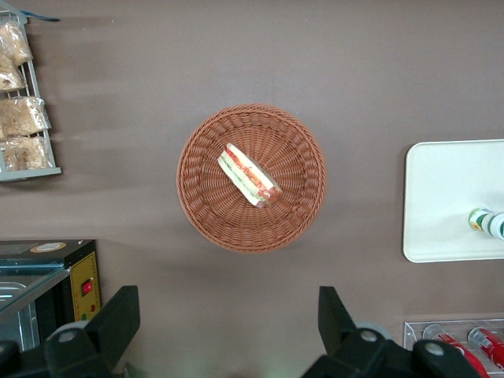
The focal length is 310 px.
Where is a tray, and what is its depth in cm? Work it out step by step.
Position in the image: (449, 197)
Endpoints: (453, 141), (453, 261)
Apparent size = 261 − 141 = 120 px
True size ≈ 25.9 cm
Distance = focal length × true size / apparent size = 310 × 25.9 / 120 = 66.9 cm
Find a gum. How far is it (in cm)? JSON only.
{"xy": [488, 224], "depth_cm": 59.7}
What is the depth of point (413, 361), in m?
0.09
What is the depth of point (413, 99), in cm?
61.3
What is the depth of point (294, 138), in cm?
58.3
